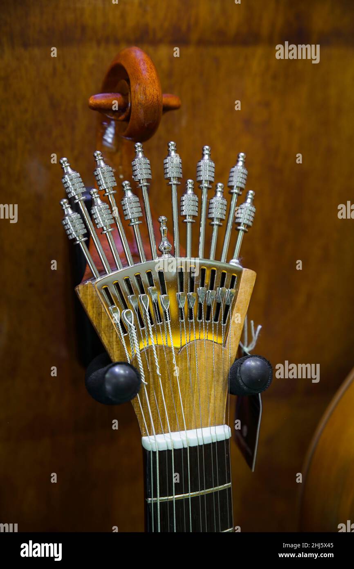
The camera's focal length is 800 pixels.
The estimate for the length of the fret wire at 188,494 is 4.8 centimeters.
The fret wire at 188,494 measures 0.3 centimeters across.
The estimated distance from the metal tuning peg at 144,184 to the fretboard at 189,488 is 17.6 centimeters.
